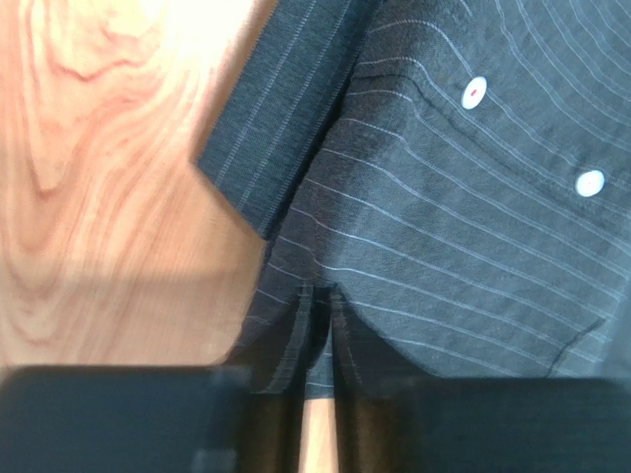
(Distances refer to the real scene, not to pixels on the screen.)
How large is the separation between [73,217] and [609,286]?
0.848ft

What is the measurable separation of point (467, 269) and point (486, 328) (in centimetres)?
3.7

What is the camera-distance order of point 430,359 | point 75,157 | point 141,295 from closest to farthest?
point 75,157
point 141,295
point 430,359

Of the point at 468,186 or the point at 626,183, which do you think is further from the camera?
the point at 626,183

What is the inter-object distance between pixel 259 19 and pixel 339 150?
5.9 cm

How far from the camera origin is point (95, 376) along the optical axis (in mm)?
34

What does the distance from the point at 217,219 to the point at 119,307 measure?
0.05 metres

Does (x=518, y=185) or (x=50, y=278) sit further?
(x=518, y=185)

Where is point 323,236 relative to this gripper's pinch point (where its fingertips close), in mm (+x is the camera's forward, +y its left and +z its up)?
(1, -1, 20)

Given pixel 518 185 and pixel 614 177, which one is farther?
pixel 614 177

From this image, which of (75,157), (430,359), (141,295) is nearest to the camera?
(75,157)

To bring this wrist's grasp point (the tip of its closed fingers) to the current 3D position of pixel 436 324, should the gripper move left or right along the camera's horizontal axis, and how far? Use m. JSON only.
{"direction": "right", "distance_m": 0.052}

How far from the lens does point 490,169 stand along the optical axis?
0.588 ft

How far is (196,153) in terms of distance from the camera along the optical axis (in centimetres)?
16.3

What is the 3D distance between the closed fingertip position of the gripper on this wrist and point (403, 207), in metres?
0.05

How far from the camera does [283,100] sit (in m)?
0.16

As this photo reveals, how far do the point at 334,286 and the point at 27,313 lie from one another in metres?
0.11

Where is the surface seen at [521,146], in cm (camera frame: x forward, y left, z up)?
(18.4, -9.0, 3.9)

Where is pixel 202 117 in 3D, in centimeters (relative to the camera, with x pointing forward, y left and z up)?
(16.0, 4.2, 4.4)

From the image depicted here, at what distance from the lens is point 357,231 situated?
153mm

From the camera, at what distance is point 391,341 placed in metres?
0.18

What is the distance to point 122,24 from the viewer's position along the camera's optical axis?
0.459 feet

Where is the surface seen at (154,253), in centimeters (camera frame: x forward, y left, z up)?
(16.7, 6.3, -0.7)

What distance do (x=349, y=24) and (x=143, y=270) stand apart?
0.396ft

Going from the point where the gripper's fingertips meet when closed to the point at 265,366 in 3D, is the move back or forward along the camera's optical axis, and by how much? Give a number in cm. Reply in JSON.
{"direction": "back", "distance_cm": 7.1}

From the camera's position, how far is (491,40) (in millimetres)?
162

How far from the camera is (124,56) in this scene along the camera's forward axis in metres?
0.14
